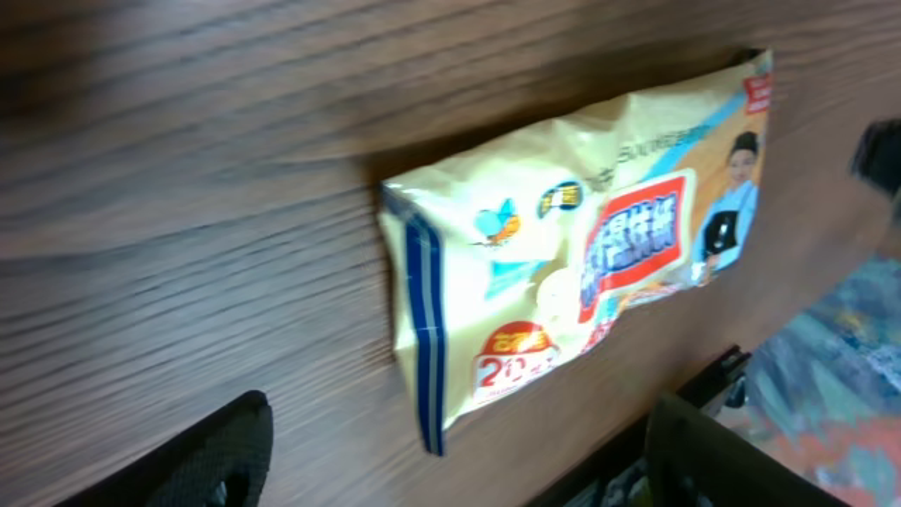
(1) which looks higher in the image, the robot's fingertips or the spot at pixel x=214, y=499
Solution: The robot's fingertips.
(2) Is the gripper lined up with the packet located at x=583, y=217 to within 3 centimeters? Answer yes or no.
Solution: No.
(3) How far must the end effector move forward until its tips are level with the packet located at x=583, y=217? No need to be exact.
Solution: 9 centimeters.
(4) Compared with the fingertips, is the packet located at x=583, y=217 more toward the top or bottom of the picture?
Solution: Top.
